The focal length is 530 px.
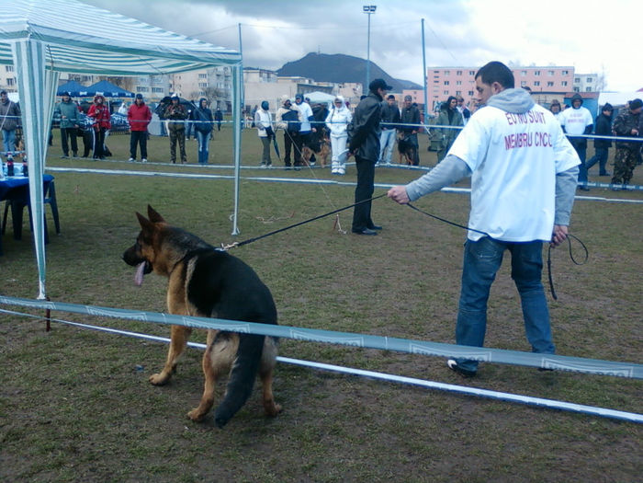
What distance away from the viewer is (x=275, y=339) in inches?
127

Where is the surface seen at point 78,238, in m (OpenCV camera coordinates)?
(-3.51, -0.04, 7.67)

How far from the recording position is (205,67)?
25.8 feet

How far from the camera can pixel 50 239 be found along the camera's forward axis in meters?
7.53

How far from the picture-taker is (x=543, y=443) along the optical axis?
307 cm

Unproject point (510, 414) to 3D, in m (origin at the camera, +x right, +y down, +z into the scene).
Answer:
(1.20, 1.10, 3.38)

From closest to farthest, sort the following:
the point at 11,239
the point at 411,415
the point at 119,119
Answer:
the point at 411,415, the point at 11,239, the point at 119,119

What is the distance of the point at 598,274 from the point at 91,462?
5867 millimetres

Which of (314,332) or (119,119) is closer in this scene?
(314,332)

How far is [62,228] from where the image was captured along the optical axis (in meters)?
8.25

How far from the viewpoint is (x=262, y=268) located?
6.40m

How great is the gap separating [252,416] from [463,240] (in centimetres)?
554

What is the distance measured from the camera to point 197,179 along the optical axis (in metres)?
13.8

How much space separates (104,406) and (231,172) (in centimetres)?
1267

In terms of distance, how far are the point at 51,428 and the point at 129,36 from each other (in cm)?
470

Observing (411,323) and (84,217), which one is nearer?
(411,323)

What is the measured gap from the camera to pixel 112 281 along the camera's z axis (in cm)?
583

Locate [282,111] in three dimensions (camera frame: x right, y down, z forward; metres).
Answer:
(-1.19, -3.96, 16.25)

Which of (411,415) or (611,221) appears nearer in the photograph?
(411,415)

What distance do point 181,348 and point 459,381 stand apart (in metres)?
1.98

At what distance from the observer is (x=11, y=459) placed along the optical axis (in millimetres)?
2850

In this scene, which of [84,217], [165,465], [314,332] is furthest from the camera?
[84,217]

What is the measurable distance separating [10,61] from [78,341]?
5.85 meters
